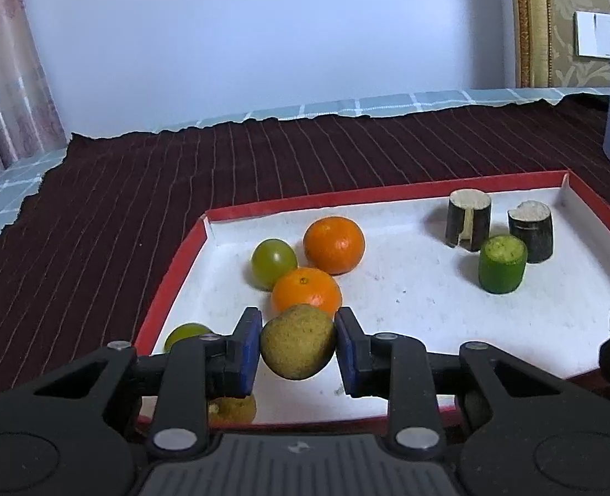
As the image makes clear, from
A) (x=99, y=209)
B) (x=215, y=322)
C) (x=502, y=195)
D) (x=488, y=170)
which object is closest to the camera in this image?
(x=215, y=322)

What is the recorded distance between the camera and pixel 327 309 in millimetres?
236

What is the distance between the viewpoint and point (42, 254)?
0.37 m

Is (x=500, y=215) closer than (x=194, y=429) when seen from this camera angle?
No

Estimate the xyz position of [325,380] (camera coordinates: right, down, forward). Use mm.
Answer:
(11, 73, 220)

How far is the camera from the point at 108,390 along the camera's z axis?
76 millimetres

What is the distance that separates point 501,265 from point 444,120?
32.7 cm

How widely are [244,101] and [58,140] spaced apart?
0.62m

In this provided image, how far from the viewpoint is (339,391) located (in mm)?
212

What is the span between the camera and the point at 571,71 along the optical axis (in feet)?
2.07

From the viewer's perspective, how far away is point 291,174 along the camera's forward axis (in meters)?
0.43

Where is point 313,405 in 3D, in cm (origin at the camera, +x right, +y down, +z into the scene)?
(0.5, 8.3, 20.7)

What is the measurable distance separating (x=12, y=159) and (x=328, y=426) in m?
1.15

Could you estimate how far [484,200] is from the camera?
27.2 centimetres

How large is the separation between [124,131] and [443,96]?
825mm

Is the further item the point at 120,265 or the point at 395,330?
the point at 120,265

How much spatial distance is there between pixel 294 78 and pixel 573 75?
602 mm

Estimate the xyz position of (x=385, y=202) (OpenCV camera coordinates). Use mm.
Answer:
(62, -34, 315)

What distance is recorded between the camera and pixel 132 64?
89.7cm

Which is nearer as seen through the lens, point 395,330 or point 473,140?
point 395,330

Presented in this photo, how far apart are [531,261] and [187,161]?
16.45 inches

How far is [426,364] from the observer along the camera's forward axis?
0.09 meters

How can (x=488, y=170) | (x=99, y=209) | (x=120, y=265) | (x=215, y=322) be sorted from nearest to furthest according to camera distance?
(x=215, y=322)
(x=120, y=265)
(x=488, y=170)
(x=99, y=209)
